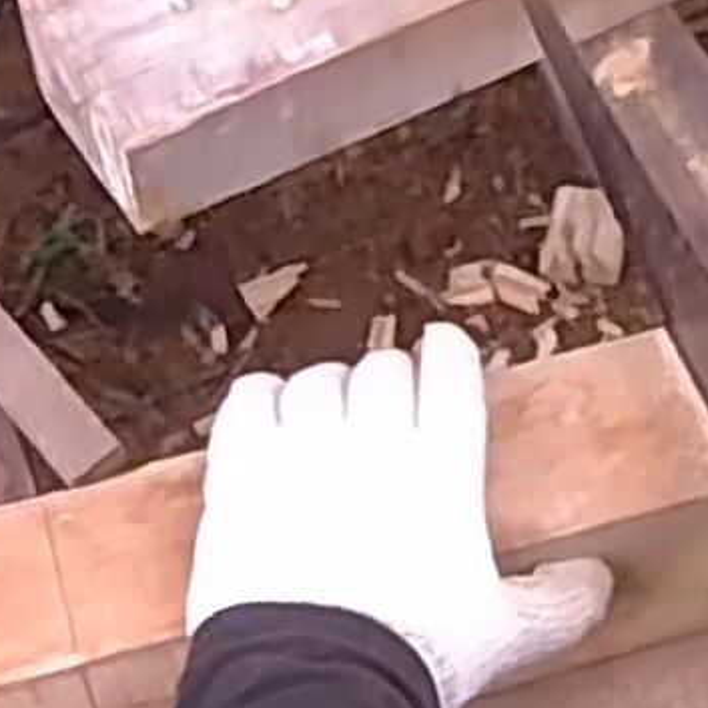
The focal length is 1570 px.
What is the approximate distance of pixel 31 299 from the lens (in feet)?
5.948

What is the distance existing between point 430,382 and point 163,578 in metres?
0.121

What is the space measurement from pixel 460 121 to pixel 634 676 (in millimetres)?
1312

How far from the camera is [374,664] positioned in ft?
1.639

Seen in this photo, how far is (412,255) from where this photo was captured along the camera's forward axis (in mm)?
1846

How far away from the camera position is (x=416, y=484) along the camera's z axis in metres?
0.548

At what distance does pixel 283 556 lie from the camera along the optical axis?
53.5 cm

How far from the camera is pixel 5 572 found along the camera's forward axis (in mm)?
564

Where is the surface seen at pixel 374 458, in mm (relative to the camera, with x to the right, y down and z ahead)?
(7, 37, 552)

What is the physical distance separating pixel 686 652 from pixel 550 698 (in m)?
0.062

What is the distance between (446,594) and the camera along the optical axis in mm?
531

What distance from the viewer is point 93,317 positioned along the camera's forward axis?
1.825 m

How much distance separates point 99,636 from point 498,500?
0.153 m

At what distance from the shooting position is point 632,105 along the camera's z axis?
87.4 centimetres

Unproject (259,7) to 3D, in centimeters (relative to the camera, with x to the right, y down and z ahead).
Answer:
(-4.8, -17.8, 81.2)

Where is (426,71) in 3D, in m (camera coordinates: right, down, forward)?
(0.038, -0.148, 0.830)
